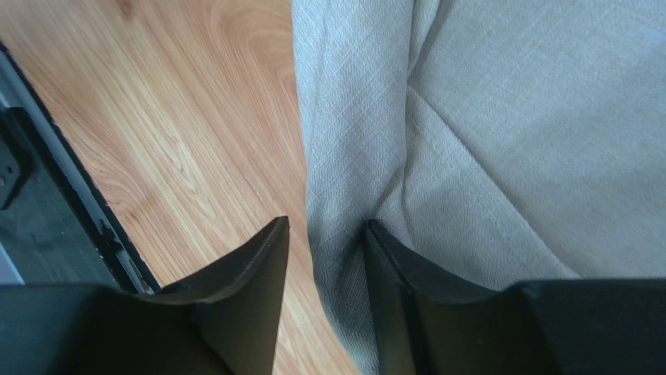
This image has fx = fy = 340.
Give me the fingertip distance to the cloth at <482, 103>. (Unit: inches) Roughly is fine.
Approx. 3 inches.

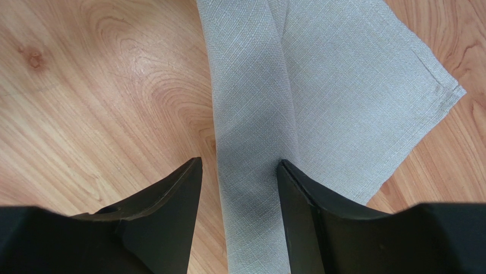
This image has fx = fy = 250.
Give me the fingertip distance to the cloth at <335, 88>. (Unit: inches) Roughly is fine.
Approx. 4 inches.

